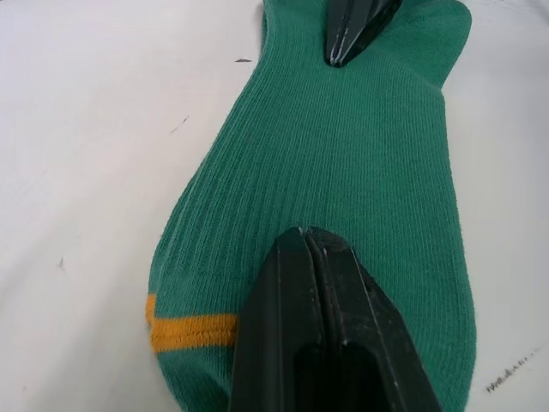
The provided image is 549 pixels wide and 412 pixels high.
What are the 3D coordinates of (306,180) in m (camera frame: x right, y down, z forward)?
(0.010, -0.008, 0.109)

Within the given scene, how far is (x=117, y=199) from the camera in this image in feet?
0.36

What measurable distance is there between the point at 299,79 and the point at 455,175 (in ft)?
0.23

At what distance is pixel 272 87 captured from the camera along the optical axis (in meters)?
0.13

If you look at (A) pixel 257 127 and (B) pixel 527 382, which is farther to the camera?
(A) pixel 257 127

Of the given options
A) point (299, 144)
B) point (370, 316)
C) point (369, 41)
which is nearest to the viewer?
point (370, 316)

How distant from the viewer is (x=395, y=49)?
0.15m

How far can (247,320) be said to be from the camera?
0.06 metres

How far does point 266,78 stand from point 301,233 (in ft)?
0.24

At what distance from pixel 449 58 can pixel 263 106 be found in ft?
0.31

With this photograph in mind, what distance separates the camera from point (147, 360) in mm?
80

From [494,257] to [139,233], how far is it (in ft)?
0.36

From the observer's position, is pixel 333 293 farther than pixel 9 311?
No

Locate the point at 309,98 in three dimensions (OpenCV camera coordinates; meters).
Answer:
(0.013, -0.042, 0.131)

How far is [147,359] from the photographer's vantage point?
81 mm

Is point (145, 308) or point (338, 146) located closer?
point (145, 308)

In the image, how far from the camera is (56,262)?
9.9 cm

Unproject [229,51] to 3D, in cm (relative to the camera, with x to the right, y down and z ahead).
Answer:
(-2.1, -7.2, 15.9)

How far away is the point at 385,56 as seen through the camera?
0.496 ft

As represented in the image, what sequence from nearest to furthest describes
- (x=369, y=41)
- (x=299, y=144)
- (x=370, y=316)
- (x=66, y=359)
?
(x=370, y=316)
(x=66, y=359)
(x=299, y=144)
(x=369, y=41)

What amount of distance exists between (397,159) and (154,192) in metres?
0.08

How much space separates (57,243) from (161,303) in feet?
0.15

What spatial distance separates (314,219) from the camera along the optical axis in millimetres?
101
